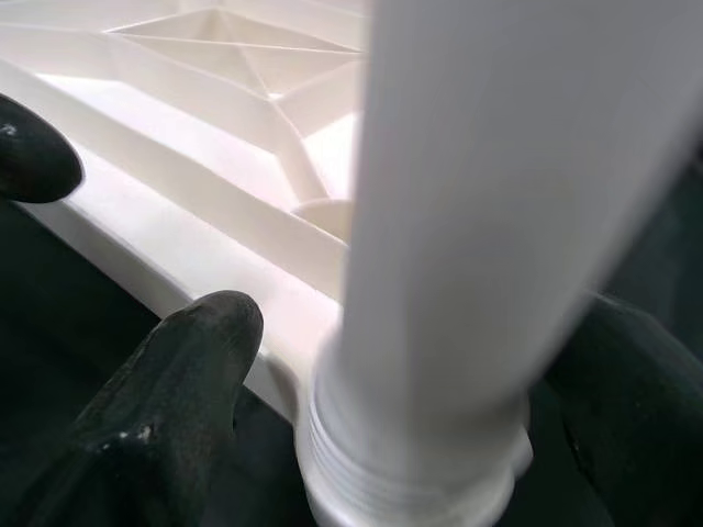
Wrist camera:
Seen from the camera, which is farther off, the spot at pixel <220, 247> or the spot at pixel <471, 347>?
The spot at pixel <220, 247>

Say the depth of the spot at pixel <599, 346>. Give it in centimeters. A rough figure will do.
7 cm

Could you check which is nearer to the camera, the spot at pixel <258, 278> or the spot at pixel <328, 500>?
The spot at pixel <328, 500>

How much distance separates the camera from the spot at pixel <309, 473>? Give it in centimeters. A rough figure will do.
8 cm

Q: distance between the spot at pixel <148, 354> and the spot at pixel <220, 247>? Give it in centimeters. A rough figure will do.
10 cm

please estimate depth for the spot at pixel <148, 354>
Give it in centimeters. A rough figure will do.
7 cm

